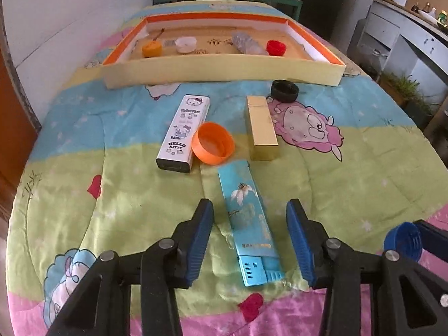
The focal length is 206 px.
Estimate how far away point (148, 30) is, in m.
0.321
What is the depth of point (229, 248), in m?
0.111
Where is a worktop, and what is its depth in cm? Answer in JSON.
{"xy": [353, 185], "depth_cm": 15.3}
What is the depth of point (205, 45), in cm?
27.5
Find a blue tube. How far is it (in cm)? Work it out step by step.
Pixel: (249, 218)
Endpoints: (230, 228), (265, 218)
Apparent size = sqrt((265 - 230)**2 + (228 - 218)**2) = 36 px
Actual size ~ 2.1 cm
Depth = focal length * actual size / apparent size = 206 * 2.1 / 36 = 12.0 cm
